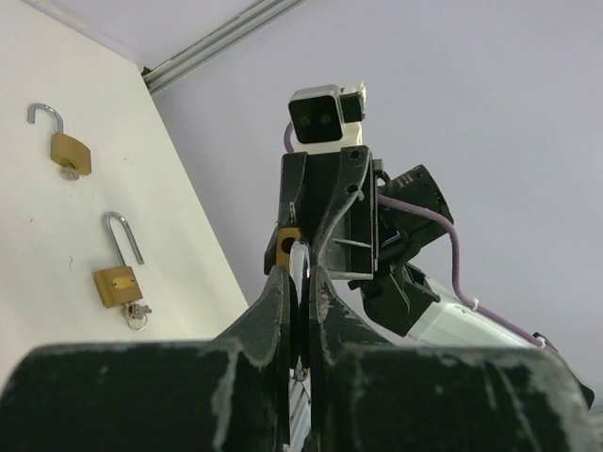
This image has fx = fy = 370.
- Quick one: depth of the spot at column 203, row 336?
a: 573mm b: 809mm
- a
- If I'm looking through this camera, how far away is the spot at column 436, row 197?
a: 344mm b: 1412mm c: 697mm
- a
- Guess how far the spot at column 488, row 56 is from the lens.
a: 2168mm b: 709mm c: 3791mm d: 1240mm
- b
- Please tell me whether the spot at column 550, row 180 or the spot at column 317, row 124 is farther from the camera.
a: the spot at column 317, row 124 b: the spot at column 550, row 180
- b
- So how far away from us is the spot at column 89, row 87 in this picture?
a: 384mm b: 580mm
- b
